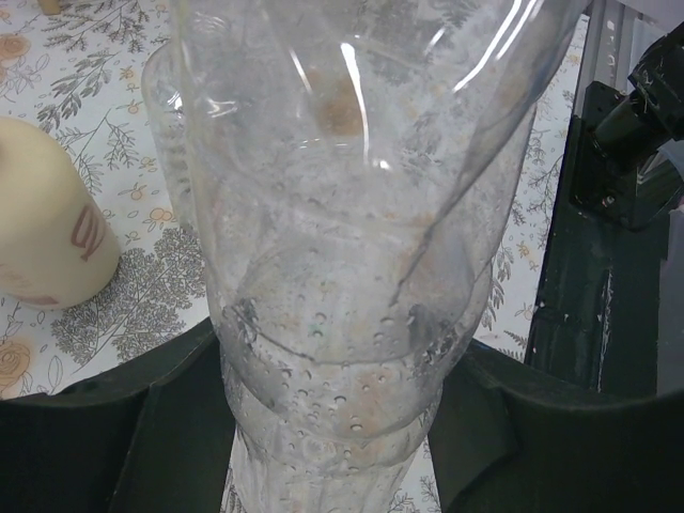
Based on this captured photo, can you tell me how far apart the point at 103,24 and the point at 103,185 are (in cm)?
18.4

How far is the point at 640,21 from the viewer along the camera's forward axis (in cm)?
60.1

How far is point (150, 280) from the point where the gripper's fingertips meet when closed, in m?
0.212

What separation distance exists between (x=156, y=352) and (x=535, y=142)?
468 mm

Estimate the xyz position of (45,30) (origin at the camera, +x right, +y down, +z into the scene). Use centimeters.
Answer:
(-26.6, -21.2, 38.2)

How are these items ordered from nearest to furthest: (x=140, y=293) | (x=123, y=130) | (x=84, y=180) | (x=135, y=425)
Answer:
1. (x=135, y=425)
2. (x=140, y=293)
3. (x=84, y=180)
4. (x=123, y=130)

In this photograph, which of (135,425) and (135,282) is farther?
(135,282)

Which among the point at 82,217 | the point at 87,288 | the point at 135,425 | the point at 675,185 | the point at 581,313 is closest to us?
the point at 135,425

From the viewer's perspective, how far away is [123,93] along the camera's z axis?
0.373m

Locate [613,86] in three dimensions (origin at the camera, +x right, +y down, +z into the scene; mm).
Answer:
(358, -223, 529)

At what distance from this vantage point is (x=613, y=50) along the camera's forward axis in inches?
22.04

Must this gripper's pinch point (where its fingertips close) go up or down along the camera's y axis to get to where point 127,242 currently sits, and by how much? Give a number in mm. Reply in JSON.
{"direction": "up", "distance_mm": 32}

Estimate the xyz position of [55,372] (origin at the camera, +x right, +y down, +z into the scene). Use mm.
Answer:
(-185, 74, 276)

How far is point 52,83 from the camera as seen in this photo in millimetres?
362

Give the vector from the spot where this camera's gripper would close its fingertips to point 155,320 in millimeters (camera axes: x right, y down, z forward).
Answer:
(-127, 25, 153)

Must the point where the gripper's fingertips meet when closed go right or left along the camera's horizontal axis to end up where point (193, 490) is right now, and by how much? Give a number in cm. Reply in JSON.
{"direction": "left", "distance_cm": 3.1}

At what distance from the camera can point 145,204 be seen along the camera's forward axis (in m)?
0.336

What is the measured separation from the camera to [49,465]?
5.3cm

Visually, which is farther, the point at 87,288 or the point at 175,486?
the point at 87,288

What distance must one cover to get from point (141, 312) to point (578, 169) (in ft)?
1.476

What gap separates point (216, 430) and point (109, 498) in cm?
4.9

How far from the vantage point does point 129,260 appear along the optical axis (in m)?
0.315

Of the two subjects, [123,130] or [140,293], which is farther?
[123,130]

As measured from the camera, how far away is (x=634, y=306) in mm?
397

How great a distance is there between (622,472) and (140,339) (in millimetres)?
302

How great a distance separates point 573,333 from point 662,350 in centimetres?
9.2

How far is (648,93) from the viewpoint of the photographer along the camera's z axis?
1.272ft
